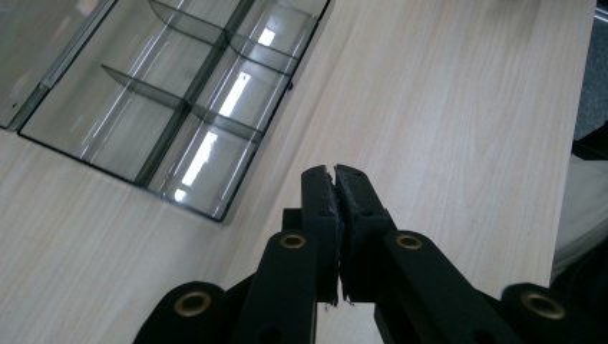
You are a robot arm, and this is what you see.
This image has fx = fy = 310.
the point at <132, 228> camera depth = 201 mm
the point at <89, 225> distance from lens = 199 mm
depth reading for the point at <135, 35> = 236 mm
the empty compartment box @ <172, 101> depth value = 211 mm
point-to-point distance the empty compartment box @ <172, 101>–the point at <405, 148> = 169 mm
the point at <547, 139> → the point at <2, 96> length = 406 mm
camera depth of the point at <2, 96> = 217 mm
